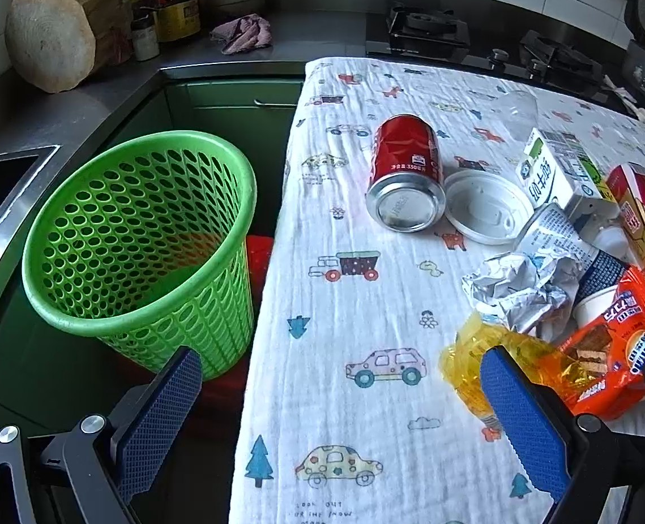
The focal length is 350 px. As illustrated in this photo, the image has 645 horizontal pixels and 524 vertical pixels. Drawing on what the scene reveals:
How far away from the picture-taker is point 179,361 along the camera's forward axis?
0.099 metres

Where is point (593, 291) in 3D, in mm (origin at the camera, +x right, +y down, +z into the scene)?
(198, 24, 200)

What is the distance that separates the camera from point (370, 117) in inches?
16.54

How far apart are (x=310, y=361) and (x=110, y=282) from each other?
0.352m

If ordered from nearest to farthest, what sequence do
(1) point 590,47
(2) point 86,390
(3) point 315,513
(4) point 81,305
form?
(3) point 315,513
(4) point 81,305
(2) point 86,390
(1) point 590,47

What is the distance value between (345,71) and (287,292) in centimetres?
42.3

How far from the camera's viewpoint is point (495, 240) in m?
0.281

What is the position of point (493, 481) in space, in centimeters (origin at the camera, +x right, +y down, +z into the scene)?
(10.6, 14.2, 17.1)

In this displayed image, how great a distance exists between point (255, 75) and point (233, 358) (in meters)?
0.546

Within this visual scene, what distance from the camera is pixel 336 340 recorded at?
238 millimetres

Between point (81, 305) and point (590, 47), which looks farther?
point (590, 47)

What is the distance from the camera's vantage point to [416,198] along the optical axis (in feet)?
0.849

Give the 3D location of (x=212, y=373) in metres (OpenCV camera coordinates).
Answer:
(-0.145, 0.146, 0.427)

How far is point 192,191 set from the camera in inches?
17.04

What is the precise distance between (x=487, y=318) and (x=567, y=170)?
0.198 metres

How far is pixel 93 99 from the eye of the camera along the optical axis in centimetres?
54.2

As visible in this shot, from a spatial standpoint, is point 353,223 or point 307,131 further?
point 307,131

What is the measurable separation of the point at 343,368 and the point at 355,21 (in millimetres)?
943

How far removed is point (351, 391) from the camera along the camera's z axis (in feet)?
0.708

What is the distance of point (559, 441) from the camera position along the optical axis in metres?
0.059

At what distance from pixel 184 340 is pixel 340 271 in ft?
0.553

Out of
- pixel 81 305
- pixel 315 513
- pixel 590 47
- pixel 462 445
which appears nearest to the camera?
pixel 315 513
